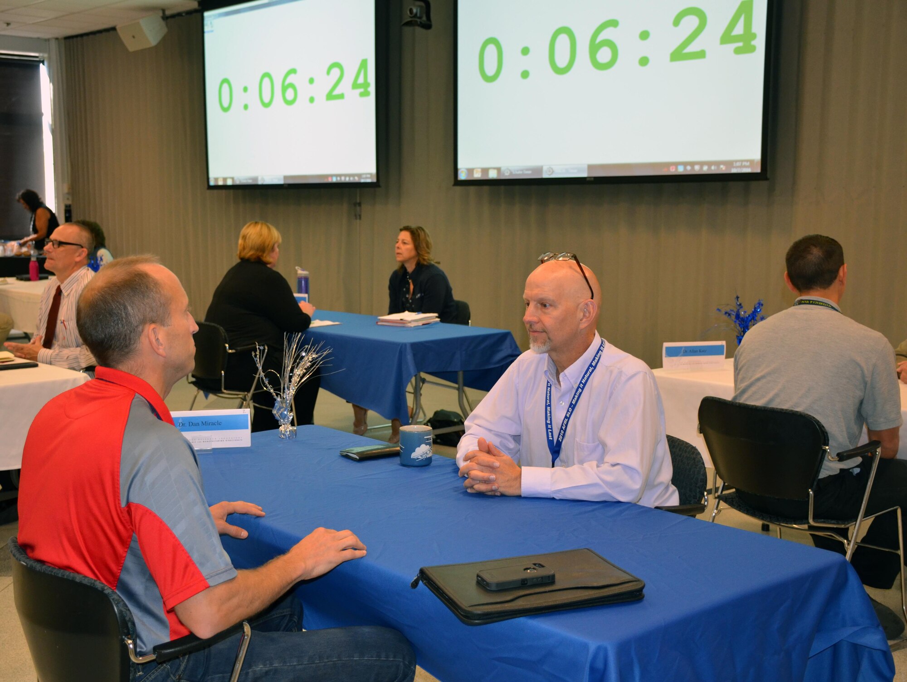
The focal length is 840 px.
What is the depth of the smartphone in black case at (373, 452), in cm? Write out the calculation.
Edge pixels: (339, 454), (400, 447)
Real span ≈ 15.9 cm
Span in the image = √((400 - 339)² + (454 - 447)²) = 61 px
Depth = focal length · real span / span in the image = 840 · 15.9 / 61 = 219.0 cm
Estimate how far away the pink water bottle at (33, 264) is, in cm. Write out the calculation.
Edge pixels: (33, 250), (33, 281)
Real span ≈ 28.4 cm
Span in the image = 281 - 250 = 31 px
Depth = focal length · real span / span in the image = 840 · 28.4 / 31 = 769.5 cm
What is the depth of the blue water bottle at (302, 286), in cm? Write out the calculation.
Edge pixels: (300, 267), (299, 303)
Real span ≈ 25.3 cm
Span in the image = √((300 - 299)² + (303 - 267)²) = 36 px
Depth = focal length · real span / span in the image = 840 · 25.3 / 36 = 590.3 cm
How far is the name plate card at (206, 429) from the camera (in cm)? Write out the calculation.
Edge pixels: (175, 425), (250, 421)
Real span ≈ 20.9 cm
Span in the image = √((250 - 175)² + (425 - 421)²) = 75 px
Depth = focal length · real span / span in the image = 840 · 20.9 / 75 = 234.1 cm
